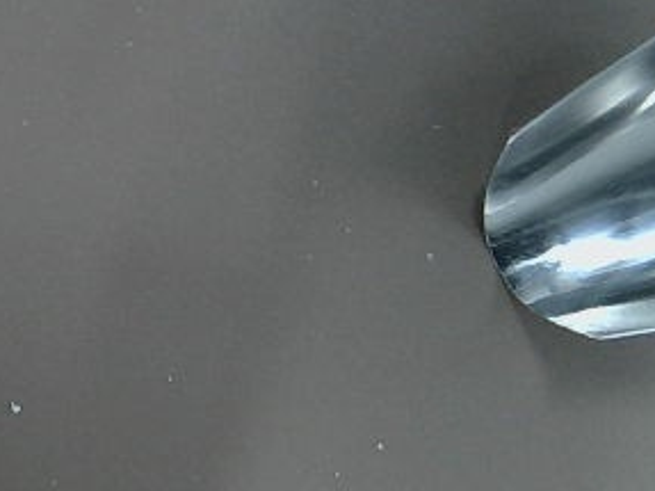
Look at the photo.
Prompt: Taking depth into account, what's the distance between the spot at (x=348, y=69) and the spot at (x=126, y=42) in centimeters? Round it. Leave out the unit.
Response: 7

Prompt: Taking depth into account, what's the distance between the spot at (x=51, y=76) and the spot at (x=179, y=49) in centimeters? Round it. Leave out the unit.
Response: 4

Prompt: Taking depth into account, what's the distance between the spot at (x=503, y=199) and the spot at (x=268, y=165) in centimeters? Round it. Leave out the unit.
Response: 7

